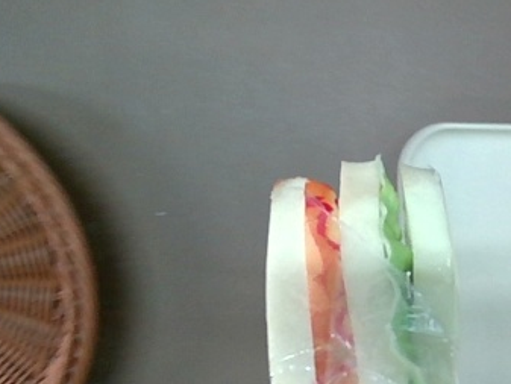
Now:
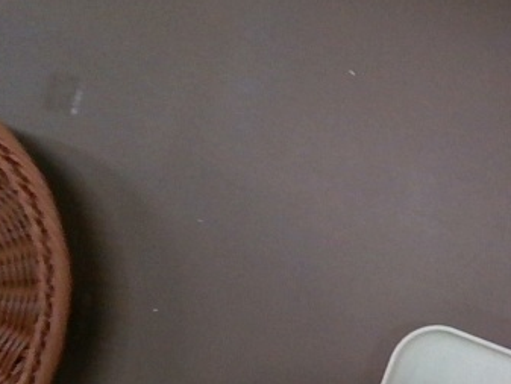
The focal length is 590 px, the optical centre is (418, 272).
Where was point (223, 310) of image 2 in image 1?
[225, 189]
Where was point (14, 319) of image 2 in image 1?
[32, 269]
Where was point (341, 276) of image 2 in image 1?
[325, 115]
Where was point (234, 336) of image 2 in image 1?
[246, 209]
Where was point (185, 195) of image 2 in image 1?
[141, 90]
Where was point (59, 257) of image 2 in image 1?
[49, 184]
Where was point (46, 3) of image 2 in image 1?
out of view
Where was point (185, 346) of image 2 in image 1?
[204, 236]
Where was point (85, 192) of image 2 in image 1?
[40, 124]
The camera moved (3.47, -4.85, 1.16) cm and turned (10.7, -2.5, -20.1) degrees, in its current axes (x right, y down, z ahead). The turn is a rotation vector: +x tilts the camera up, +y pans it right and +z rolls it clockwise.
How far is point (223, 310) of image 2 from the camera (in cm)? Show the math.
Same point in image 1: (225, 189)
Lens distortion: small
Corrected for the turn = (225, 189) rotated by (-10.7, 2.5, 20.1) degrees = (276, 243)
Parallax in y = 243 - 310 = -67 px
Pixels from centre = 243 - 272 = -29 px
Depth = (focal length * move down - pixels from centre * move ahead) / parallax = (590 * (-4.85) - (-29) * 1.16) / (-67) = (-2861.5 - (-33.64)) / (-67) = -2827.86 / (-67) = 42.2 cm
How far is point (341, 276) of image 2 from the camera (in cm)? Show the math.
Same point in image 1: (325, 115)
Lens distortion: small
Corrected for the turn = (325, 115) rotated by (-10.7, 2.5, 20.1) degrees = (392, 210)
Parallax in y = 210 - 276 = -66 px
Pixels from centre = 210 - 272 = -62 px
Depth = (focal length * move down - pixels from centre * move ahead) / parallax = (590 * (-4.85) - (-62) * 1.16) / (-66) = (-2861.5 - (-71.92)) / (-66) = -2789.58 / (-66) = 42.3 cm
